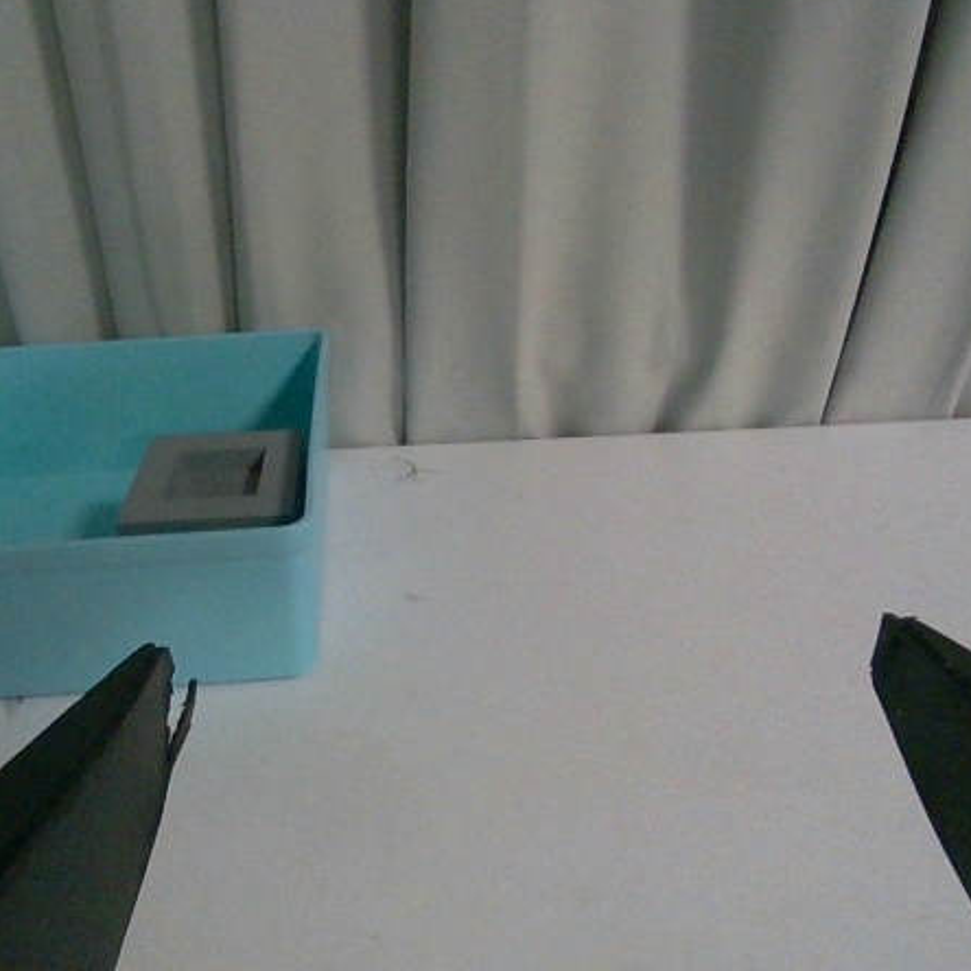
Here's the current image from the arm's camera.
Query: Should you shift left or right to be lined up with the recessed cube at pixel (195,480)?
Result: The answer is left.
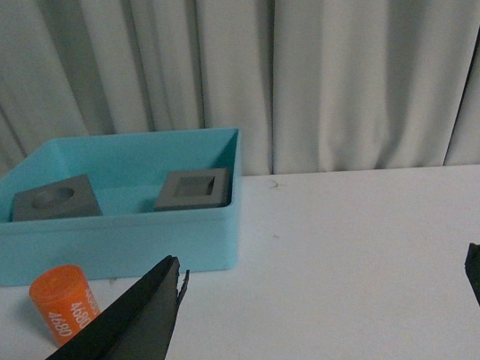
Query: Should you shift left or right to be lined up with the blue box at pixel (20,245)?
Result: The answer is left.
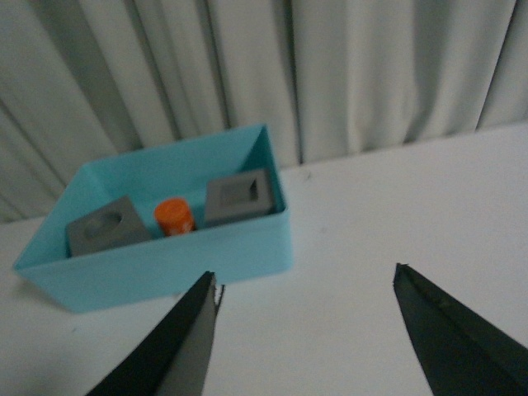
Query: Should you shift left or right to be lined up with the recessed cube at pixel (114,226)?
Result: The answer is left.
